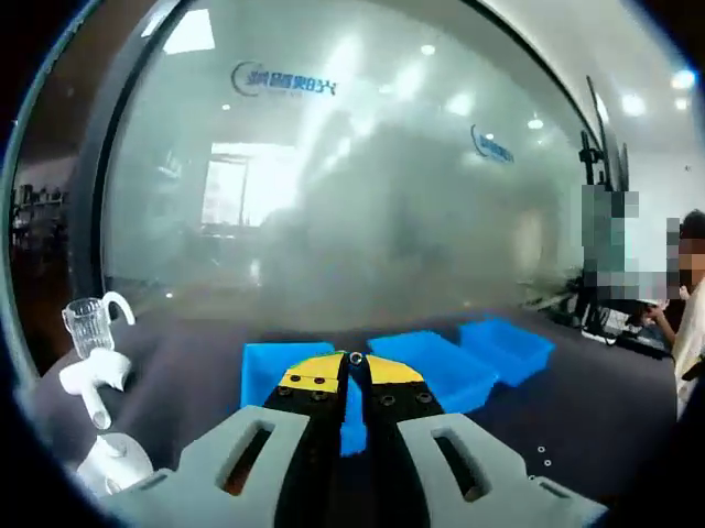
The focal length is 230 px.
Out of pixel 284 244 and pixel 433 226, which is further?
pixel 433 226

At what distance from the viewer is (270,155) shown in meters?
0.393

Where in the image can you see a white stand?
(94, 358)

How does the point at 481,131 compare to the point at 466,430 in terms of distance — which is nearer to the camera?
the point at 466,430

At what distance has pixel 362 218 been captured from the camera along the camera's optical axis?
47.7 cm

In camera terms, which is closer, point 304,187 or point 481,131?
point 304,187

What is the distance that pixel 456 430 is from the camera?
0.049 meters

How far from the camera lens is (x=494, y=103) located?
59.5 cm

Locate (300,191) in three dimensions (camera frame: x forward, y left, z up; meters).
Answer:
(0.424, 0.112, 0.120)

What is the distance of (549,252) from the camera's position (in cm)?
83.2

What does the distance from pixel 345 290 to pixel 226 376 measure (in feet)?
0.967

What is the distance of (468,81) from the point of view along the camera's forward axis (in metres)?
0.544

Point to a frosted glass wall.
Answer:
(364,187)

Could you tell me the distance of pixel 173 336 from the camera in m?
0.307

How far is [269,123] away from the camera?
38.0 cm

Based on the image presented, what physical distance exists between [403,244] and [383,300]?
0.135m

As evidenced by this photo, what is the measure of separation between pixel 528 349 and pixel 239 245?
22.42 inches

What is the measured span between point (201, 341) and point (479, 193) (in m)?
0.756

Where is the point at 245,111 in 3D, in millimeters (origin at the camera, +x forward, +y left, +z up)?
(357, 225, 282)
